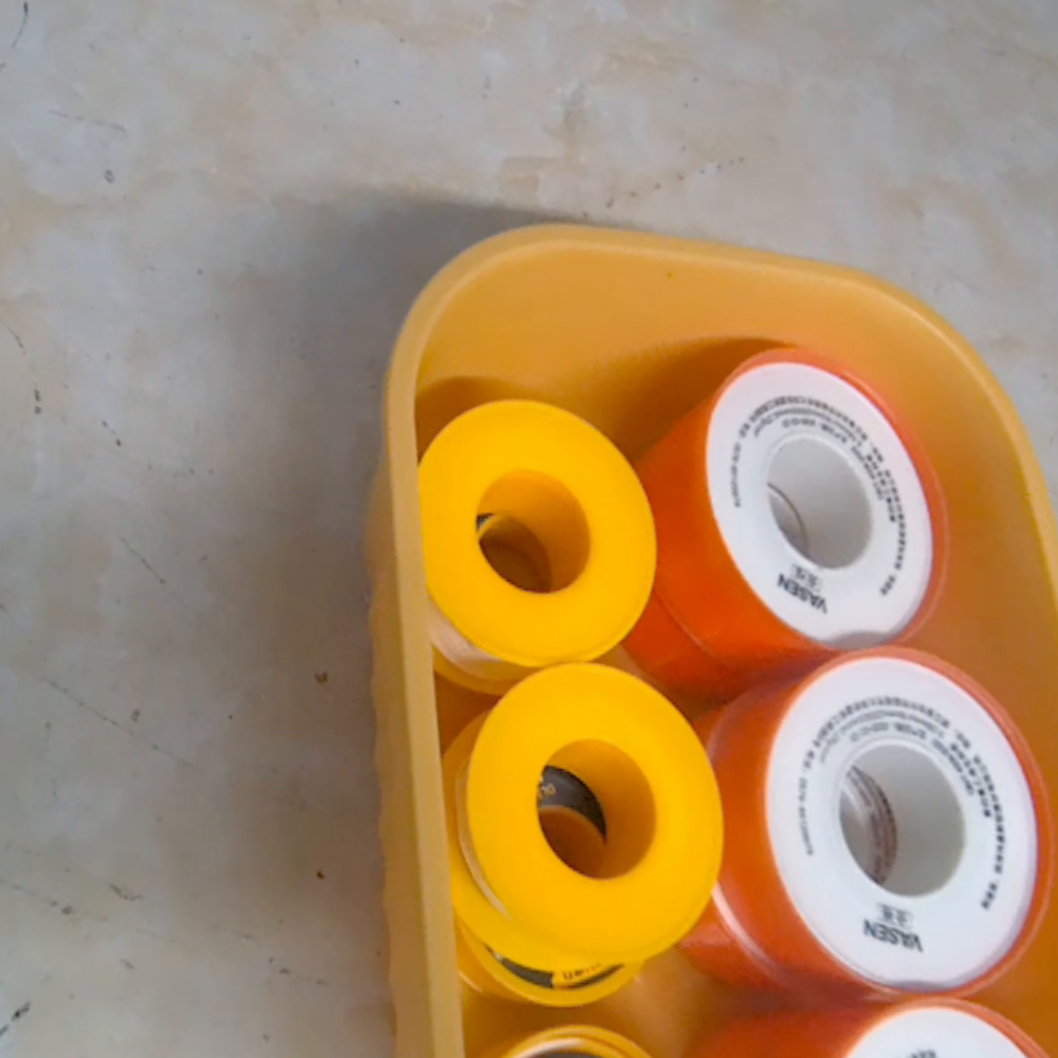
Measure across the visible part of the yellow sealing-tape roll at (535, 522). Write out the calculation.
Real size ≈ 5.6 cm
Opposite edges: (522, 401), (551, 665)
Apparent size = √((551 - 522)² + (665 - 401)²) = 266 px
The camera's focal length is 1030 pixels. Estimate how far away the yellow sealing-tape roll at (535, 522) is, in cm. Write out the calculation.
Depth = focal length · real size / apparent size = 1030 · 5.6 / 266 = 21.7 cm
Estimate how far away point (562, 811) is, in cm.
22.2
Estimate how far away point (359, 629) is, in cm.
25.9
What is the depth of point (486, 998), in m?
0.24
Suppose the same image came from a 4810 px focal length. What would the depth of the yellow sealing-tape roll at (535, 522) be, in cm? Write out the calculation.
Depth = focal length · real size / apparent size = 4810 · 5.6 / 266 = 101.3 cm
